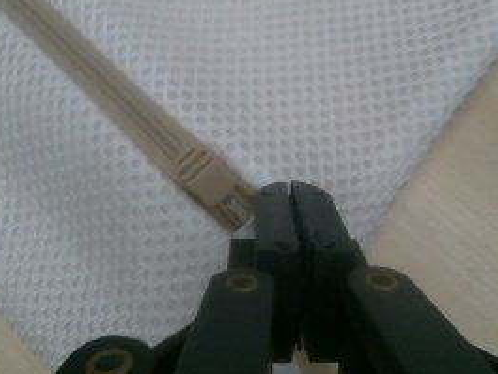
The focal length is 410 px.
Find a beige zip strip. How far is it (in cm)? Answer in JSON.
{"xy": [215, 185], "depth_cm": 10.3}
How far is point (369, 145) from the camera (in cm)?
10.3
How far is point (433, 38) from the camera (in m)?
0.126
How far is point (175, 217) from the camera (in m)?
0.103
